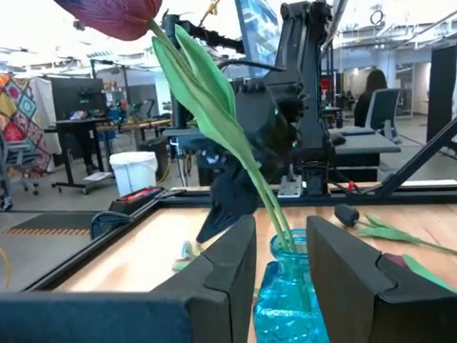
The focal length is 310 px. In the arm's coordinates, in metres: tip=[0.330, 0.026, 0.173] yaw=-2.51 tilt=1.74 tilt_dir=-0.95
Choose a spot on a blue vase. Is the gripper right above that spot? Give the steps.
Blue vase: pixel (286, 285)
Going straight down, the gripper lands: below the image
Error right in the image ≈ 0.009 m
Error up in the image ≈ 0.099 m
Image right, in the arm's axes = (cos(yaw), sin(yaw)) = (cos(-2.51), sin(-2.51)) = (-0.807, -0.590)
Image up, in the arm's axes = (-sin(yaw), cos(yaw)) = (0.590, -0.807)
Move = error right × image right + error up × image up = 0.009 × (-0.807, -0.590) + 0.099 × (0.590, -0.807) = (0.051, -0.085) m
Goal = tip + move = (0.330, 0.026) + (0.051, -0.085) = (0.381, -0.059) m
Distance to move = √(0.051² + (-0.085)²) = 0.099 m
Lined up (within 0.02 m)? 0.099 ≥ 0.02, so no
